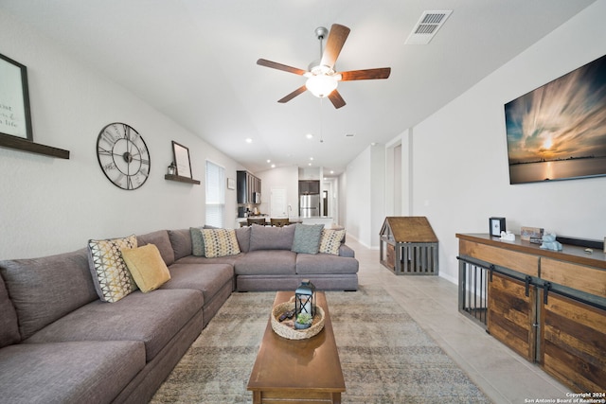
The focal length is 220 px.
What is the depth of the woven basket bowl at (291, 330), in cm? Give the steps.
Edges: (269, 321), (324, 321)
True size ~ 34.7 cm
Size in the image = 324 - 269 = 55 px
Depth = focal length * true size / size in the image = 220 * 34.7 / 55 = 138.8 cm
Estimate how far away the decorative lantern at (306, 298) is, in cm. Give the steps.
Edges: (309, 281), (311, 316)
True size ~ 26.0 cm
Size in the image = sqrt((311 - 309)**2 + (316 - 281)**2) = 35 px
Depth = focal length * true size / size in the image = 220 * 26.0 / 35 = 163.4 cm
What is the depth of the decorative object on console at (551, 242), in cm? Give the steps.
Edges: (540, 246), (562, 246)
True size ~ 16.6 cm
Size in the image = 562 - 540 = 22 px
Depth = focal length * true size / size in the image = 220 * 16.6 / 22 = 166.0 cm
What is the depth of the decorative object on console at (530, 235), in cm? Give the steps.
Edges: (520, 232), (544, 234)
True size ~ 22.0 cm
Size in the image = sqrt((544 - 520)**2 + (234 - 232)**2) = 24 px
Depth = focal length * true size / size in the image = 220 * 22.0 / 24 = 201.7 cm
